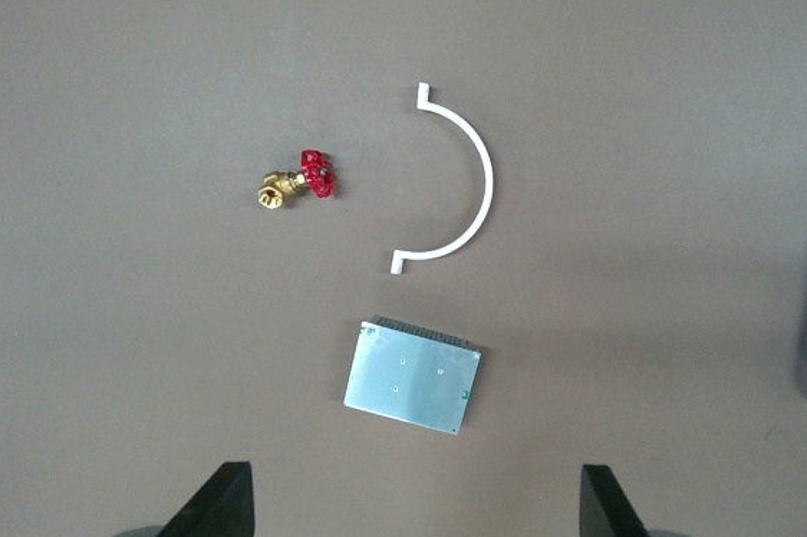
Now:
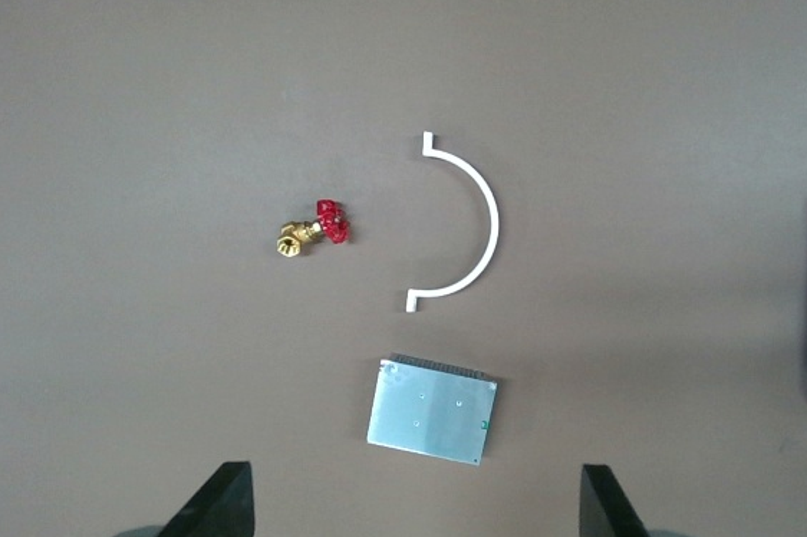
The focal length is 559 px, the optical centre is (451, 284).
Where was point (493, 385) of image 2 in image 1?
[476, 354]
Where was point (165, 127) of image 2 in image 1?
[144, 61]
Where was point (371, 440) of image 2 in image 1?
[348, 403]
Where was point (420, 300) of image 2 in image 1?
[406, 262]
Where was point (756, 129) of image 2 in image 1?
[773, 102]
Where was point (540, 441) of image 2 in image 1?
[522, 414]
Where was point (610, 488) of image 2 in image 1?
on the gripper
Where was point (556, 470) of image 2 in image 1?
[536, 444]
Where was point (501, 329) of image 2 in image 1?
[489, 297]
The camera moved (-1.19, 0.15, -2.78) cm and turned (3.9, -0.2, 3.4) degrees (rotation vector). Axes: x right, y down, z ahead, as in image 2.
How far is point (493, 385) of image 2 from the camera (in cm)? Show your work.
Match in image 1: (476, 354)
Lens distortion: small
Without the rotation = (476, 354) rotated by (-3.9, 0.2, -3.4) degrees = (484, 391)
Parallax in x = 484 - 493 = -9 px, too small to triangulate
Depth: about 61.4 cm
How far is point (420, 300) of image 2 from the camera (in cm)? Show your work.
Match in image 1: (406, 262)
Lens distortion: small
Without the rotation = (406, 262) rotated by (-3.9, 0.2, -3.4) degrees = (408, 303)
Parallax in x = 408 - 420 = -12 px
Pixels from centre = 408 - 451 = -43 px
Depth = (focal length * move right - pixels from centre * move ahead) / parallax = (559 * (-1.19) - (-43) * (-2.78)) / (-12) = (-665.21 - 119.54) / (-12) = -784.75 / (-12) = 65.4 cm
